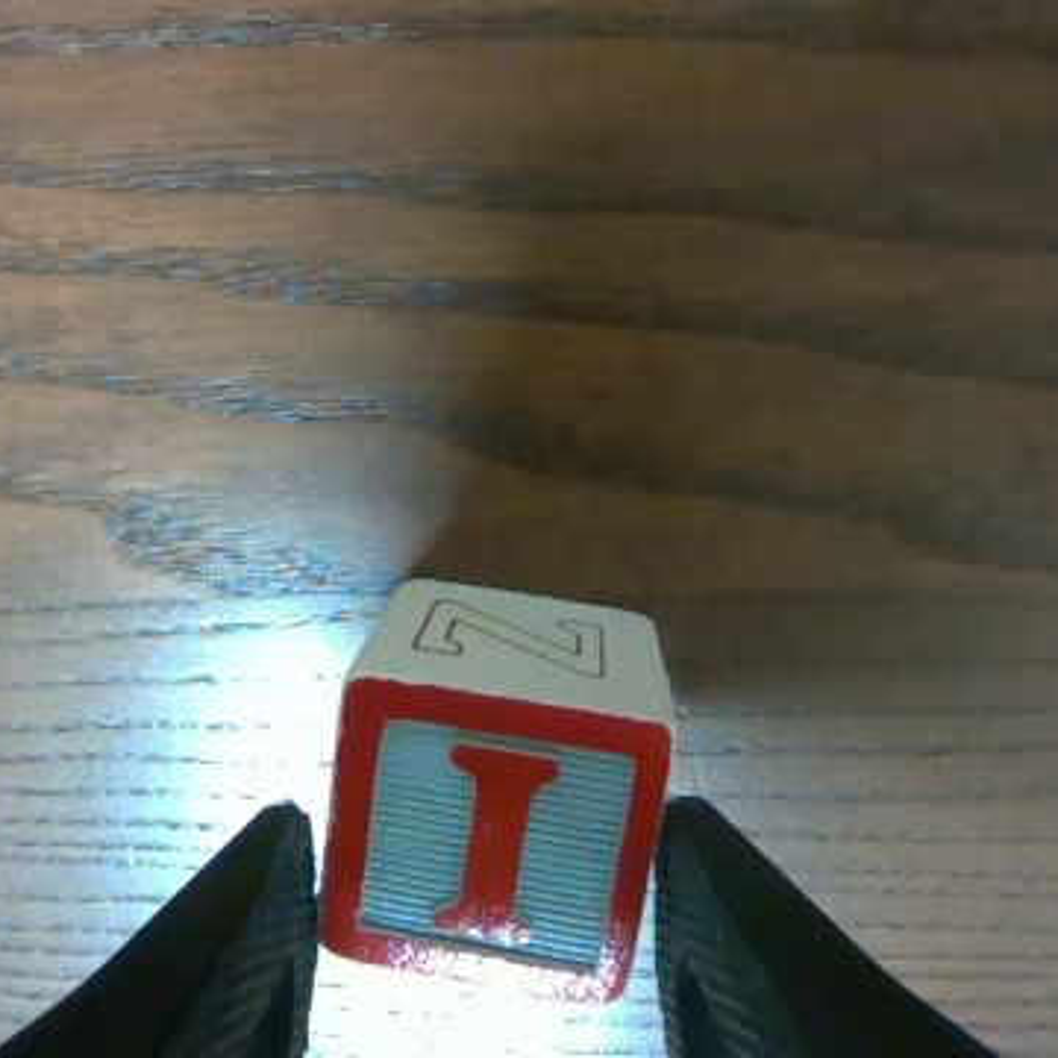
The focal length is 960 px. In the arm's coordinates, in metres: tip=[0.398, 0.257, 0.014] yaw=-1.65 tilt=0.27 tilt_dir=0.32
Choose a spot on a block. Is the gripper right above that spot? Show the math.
Block: at (504, 715)
Going straight down, the gripper lands at: (471, 875)
Error right in the picture ~ 0.003 m
Error up in the picture ~ 0.020 m
Picture right, in the arm's axes = (cos(yaw), sin(yaw)) = (cos(-1.65), sin(-1.65)) = (-0.079, -0.997)
Picture up, in the arm's axes = (-sin(yaw), cos(yaw)) = (0.997, -0.079)
Move = error right * picture right + error up * picture up = 0.003 * (-0.079, -0.997) + 0.020 * (0.997, -0.079) = (0.020, -0.005) m
Goal = tip + move = (0.398, 0.257) + (0.020, -0.005) = (0.418, 0.252) m
Length of the move = sqrt(0.020**2 + (-0.005)**2) = 0.021 m
Lined up (within 0.02 m)? 0.021 >= 0.02, so no
